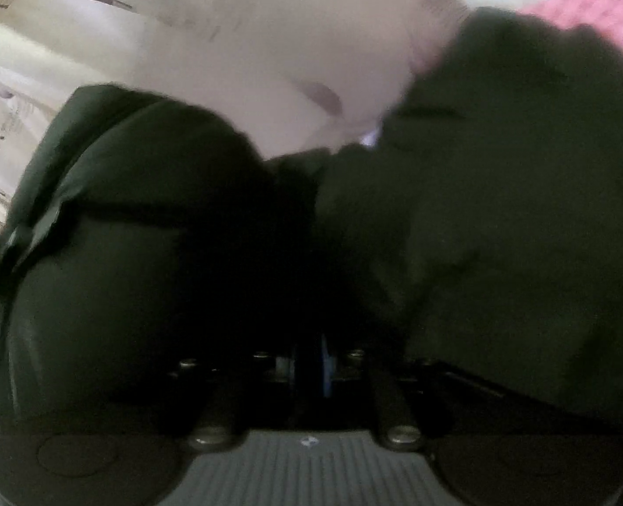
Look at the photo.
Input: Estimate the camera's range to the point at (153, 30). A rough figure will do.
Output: approx. 33 centimetres
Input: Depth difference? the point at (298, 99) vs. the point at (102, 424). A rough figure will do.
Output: approx. 37 centimetres
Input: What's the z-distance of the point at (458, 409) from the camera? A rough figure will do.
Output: approx. 6 centimetres
